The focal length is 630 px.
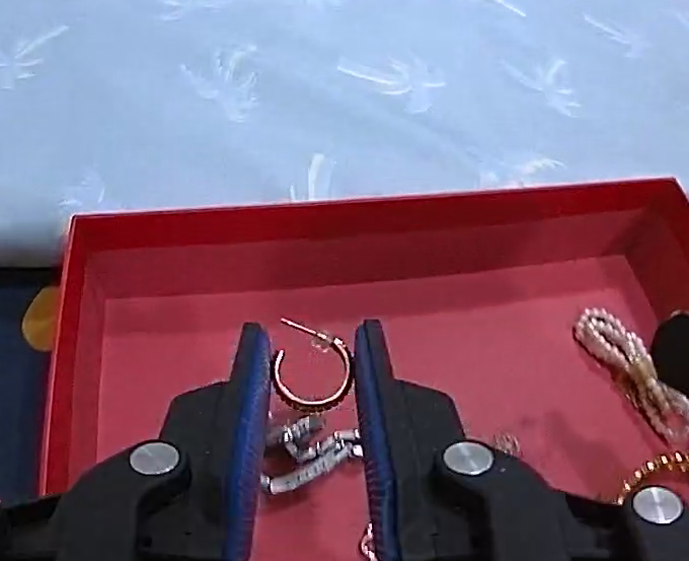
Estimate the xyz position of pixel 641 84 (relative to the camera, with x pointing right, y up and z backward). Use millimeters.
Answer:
(167, 102, -305)

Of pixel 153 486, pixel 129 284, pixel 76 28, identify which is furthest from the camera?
pixel 76 28

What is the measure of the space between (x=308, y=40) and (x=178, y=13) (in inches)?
2.76

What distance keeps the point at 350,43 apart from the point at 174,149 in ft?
0.356

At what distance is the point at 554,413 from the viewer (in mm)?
225

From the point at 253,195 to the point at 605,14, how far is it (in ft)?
0.887

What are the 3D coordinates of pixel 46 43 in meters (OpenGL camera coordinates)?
(-0.147, 0.112, -0.264)

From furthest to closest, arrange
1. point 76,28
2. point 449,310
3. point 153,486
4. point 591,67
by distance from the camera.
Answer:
point 591,67, point 76,28, point 449,310, point 153,486

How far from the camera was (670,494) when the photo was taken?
0.073 meters

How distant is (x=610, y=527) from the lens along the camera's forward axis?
0.076m

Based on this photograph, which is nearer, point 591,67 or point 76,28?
point 76,28

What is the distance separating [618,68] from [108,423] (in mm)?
308

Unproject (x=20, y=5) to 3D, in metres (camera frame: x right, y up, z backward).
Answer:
(-0.175, 0.143, -0.279)

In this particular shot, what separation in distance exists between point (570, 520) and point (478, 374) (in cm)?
15.7

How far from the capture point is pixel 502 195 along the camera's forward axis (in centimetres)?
22.4

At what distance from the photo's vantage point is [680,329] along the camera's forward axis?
5.28 inches

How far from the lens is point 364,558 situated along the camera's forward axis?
19.0 cm

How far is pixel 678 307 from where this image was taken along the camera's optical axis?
0.239 metres

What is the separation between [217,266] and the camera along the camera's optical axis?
0.224 meters

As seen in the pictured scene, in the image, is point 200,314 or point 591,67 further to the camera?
point 591,67

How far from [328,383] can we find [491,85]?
162 millimetres

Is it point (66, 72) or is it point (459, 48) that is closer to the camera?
point (66, 72)

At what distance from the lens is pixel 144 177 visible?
0.228m
